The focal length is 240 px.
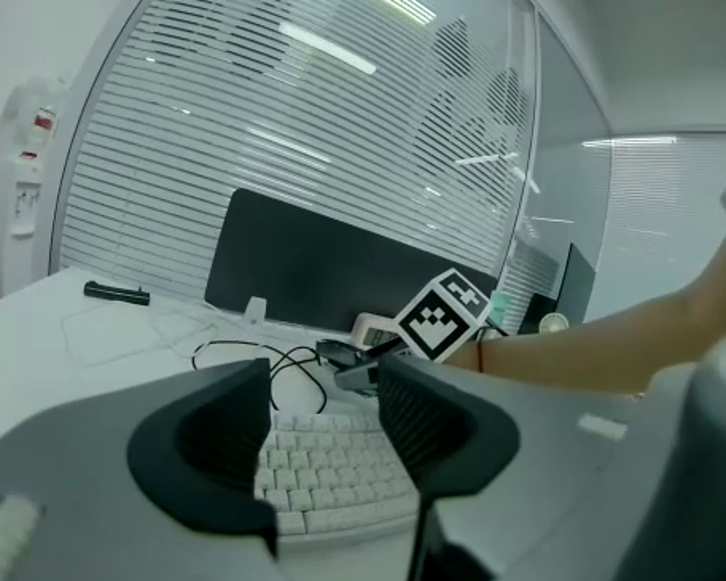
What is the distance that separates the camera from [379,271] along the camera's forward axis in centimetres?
54.9

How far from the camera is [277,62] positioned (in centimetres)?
34.7

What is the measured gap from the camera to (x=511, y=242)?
0.790m

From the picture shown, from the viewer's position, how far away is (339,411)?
331 mm

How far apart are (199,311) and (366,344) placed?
35.4 centimetres

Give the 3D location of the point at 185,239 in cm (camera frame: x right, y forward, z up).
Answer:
(-35.0, 39.2, 9.0)

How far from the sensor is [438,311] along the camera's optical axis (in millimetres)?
229

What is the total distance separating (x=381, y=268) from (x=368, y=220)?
12.2cm

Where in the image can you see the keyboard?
(330, 473)

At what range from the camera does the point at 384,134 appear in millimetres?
508

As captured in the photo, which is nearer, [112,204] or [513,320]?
[112,204]

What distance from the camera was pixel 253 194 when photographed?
38.1cm

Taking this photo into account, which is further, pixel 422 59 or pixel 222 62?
pixel 422 59

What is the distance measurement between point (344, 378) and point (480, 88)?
923mm

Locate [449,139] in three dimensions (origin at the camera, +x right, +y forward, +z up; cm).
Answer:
(26.4, 59.6, 42.6)

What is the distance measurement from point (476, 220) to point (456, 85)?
0.434 m

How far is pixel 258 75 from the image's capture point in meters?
0.342

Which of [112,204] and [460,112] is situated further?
[460,112]
